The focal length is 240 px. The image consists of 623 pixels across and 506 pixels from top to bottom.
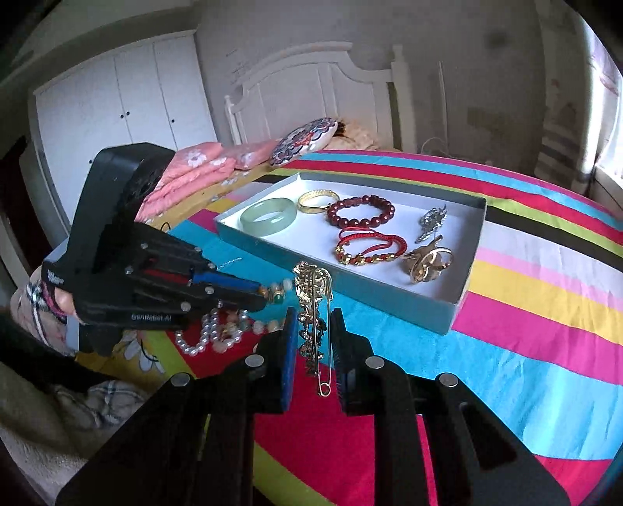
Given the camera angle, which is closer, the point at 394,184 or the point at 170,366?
the point at 170,366

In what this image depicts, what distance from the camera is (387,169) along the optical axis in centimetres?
42.3

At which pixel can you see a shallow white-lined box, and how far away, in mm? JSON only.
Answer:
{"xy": [463, 288], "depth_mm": 130}

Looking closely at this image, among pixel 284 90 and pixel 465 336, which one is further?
pixel 284 90

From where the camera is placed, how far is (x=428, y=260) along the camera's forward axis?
0.16m

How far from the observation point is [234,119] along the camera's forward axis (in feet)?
5.78

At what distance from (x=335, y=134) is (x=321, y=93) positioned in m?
0.36

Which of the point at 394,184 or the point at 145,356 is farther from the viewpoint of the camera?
the point at 394,184

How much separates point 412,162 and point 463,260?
0.33 meters

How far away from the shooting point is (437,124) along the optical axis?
0.89 meters

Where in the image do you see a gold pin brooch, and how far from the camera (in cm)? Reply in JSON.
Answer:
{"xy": [312, 296], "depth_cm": 12.8}

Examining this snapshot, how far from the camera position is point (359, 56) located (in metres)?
0.90

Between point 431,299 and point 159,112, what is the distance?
2497 millimetres

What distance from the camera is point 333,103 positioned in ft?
3.81

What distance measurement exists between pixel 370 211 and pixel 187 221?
13.22 inches

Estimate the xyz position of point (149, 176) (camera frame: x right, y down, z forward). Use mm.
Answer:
(-110, -54, 127)

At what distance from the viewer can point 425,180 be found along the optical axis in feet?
1.18

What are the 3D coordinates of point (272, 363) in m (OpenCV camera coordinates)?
(-0.014, 0.038, 0.078)

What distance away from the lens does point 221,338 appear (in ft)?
0.58
